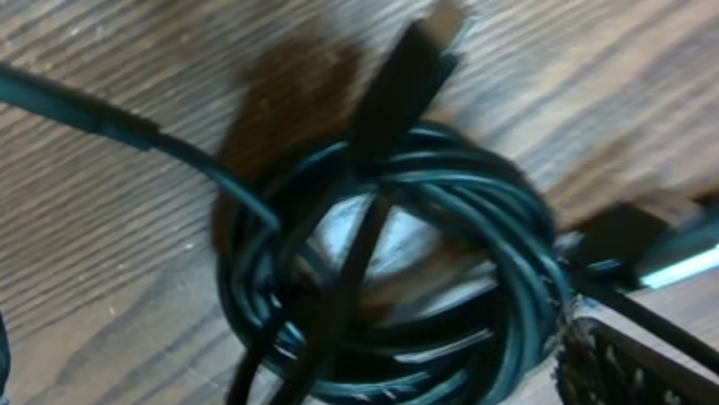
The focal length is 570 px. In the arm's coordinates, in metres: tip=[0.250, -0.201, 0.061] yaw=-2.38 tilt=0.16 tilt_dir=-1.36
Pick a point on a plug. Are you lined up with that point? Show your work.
Plug: pixel (664, 236)
Going straight down, the gripper lands at: (271, 218)
Offset right in the image ~ 0.118 m
Offset up in the image ~ -0.017 m
Image right, in the arm's axes = (cos(yaw), sin(yaw)) = (cos(-2.38), sin(-2.38)) = (-0.724, -0.690)
Image up, in the arm's axes = (-sin(yaw), cos(yaw)) = (0.690, -0.724)
Move = offset right * image right + offset up * image up = 0.118 * (-0.724, -0.690) + (-0.017) * (0.690, -0.724) = (-0.097, -0.069) m
Goal = tip + move = (0.250, -0.201) + (-0.097, -0.069) = (0.153, -0.270) m
Distance to move = sqrt((-0.097)**2 + (-0.069)**2) = 0.119 m
Lined up (within 0.02 m)? 0.119 >= 0.02, so no
